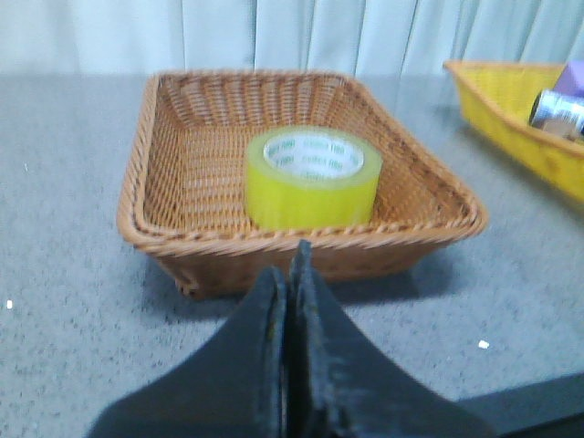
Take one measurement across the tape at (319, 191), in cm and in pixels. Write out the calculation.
Actual size ≈ 10.1 cm
Opposite edges: (246, 177), (378, 177)
Apparent size = 378 − 246 = 132 px
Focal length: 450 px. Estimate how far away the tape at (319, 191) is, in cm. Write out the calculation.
Depth = focal length × actual size / apparent size = 450 × 10.1 / 132 = 34.4 cm
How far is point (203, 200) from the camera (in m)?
0.40
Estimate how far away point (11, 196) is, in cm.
39.6
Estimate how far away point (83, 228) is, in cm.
36.3
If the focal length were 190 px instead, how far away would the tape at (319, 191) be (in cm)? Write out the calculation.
Depth = focal length × actual size / apparent size = 190 × 10.1 / 132 = 14.5 cm
